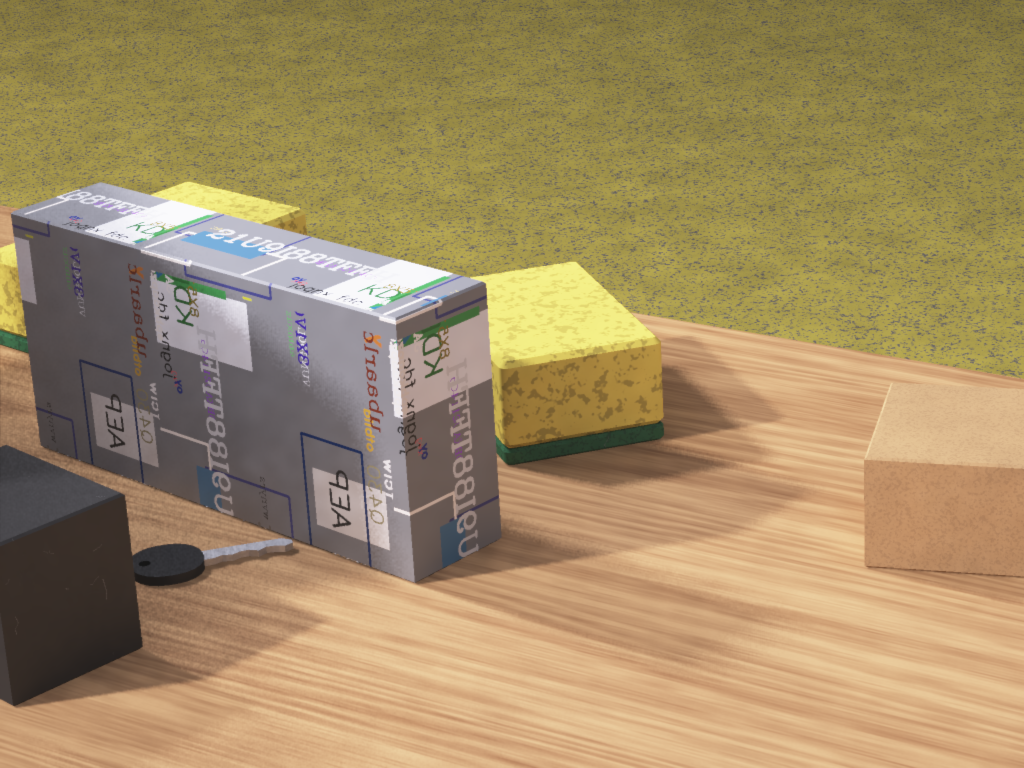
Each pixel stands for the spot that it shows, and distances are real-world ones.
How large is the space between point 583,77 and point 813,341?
1057mm

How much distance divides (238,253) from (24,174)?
2541 millimetres

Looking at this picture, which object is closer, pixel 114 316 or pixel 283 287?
pixel 283 287

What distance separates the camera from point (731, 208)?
3.076 meters

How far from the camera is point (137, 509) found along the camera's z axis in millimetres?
906

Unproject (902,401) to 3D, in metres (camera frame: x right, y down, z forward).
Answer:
(0.127, 0.006, 0.861)

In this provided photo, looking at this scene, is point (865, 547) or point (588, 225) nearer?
point (865, 547)

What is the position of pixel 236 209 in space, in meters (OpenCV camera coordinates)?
(-0.113, -0.071, 1.084)

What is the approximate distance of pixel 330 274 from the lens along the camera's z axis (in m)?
0.849

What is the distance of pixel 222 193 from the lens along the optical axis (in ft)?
3.627

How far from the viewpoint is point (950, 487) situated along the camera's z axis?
2.682ft

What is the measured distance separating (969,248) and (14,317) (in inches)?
78.20

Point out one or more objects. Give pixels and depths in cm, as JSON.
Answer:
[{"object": "box", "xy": [264, 374], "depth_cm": 86.0}, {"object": "sponge", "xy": [568, 366], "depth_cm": 91.7}]

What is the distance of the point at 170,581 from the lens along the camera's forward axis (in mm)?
850

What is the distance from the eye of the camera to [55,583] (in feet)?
2.557

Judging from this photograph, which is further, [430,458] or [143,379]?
[143,379]

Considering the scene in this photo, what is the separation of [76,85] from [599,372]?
291.7cm

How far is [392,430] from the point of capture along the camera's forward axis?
32.47 inches
